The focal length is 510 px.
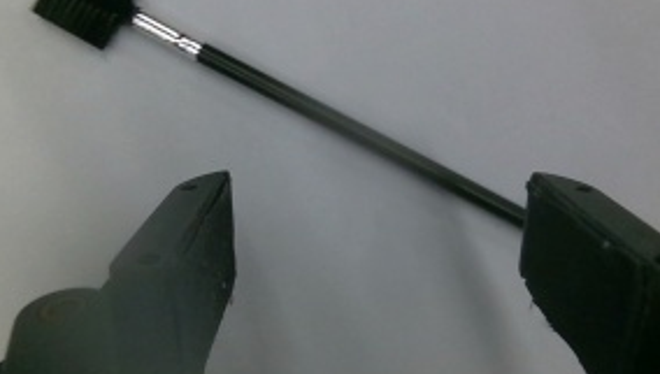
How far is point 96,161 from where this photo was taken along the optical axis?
5.67 inches

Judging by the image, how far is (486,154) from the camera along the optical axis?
0.471 feet

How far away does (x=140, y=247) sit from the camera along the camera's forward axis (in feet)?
0.245

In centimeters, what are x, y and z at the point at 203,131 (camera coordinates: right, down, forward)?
(-3.6, -1.6, 14.4)

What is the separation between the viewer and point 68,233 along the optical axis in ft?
0.477

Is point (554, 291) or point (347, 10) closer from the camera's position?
point (554, 291)

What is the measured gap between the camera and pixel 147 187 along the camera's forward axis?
14.4cm

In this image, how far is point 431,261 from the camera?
0.145m

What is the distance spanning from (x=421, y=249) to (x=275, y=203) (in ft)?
0.144

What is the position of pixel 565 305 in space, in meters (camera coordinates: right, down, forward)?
(0.041, 0.020, 0.087)

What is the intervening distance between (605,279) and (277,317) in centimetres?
9.4

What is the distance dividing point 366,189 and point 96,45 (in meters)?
0.086

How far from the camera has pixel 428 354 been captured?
0.147m

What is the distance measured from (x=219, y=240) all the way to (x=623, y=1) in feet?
0.429

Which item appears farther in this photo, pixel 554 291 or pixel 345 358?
pixel 345 358

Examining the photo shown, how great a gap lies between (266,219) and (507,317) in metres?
0.075

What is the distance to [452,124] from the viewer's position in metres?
0.143

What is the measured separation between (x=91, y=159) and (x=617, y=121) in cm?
15.1

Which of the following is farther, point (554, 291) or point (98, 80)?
point (98, 80)

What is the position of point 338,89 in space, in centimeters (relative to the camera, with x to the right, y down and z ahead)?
(0.2, -2.8, 14.3)

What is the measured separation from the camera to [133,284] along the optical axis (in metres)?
0.067
